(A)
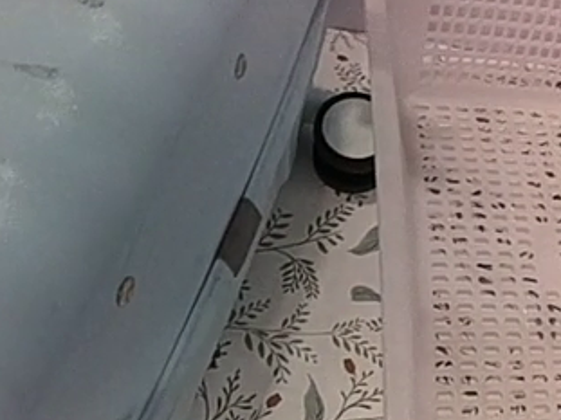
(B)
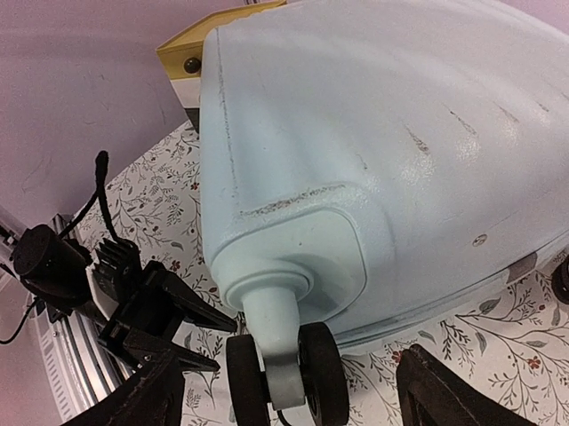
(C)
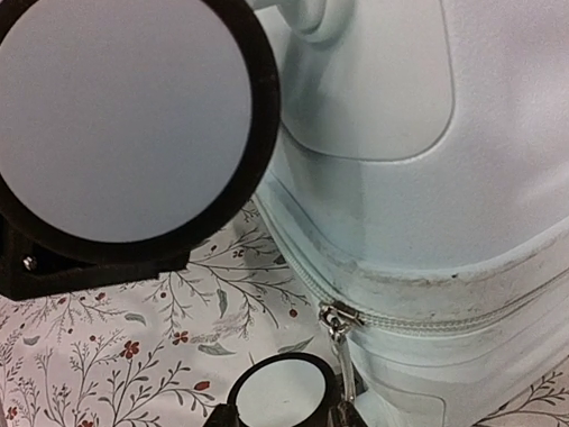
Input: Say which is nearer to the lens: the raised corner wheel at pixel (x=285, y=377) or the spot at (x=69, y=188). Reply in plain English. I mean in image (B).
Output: The raised corner wheel at pixel (x=285, y=377) is closer to the camera.
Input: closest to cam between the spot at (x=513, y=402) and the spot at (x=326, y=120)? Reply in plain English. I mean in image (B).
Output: The spot at (x=326, y=120) is in front.
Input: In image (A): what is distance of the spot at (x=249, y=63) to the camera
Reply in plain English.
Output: The depth is 22.7 cm.
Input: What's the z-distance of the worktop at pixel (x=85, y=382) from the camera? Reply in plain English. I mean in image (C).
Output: 25.7 cm.
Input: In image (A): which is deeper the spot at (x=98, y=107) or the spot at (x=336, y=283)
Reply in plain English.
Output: The spot at (x=336, y=283) sits farther back.
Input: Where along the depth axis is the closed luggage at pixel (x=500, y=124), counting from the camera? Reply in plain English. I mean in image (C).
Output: I'd say 6.5 cm.
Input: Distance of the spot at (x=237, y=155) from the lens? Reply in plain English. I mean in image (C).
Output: I'd estimate 6.2 cm.
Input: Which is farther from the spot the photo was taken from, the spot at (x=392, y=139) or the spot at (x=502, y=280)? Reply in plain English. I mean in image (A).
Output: The spot at (x=502, y=280) is further.
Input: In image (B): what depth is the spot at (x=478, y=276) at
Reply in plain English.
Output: 17.3 cm, roughly.
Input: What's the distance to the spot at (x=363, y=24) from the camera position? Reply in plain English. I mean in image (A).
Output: Around 50.6 cm.
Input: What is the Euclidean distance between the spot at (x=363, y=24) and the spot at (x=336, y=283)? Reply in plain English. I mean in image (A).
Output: Straight line: 23.6 cm.
